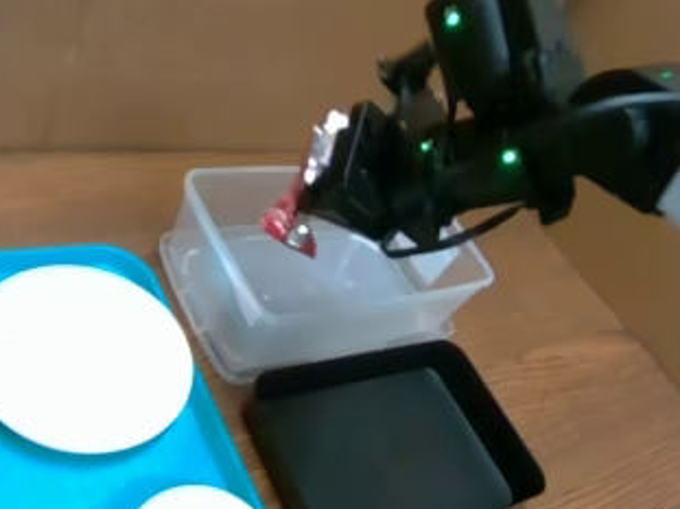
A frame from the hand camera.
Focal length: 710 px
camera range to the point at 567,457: 31.2 inches.
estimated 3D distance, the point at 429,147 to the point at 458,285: 12.5 inches.
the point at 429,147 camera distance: 17.3 inches.
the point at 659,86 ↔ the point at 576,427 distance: 22.7 inches.
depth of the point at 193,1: 27.6 inches.
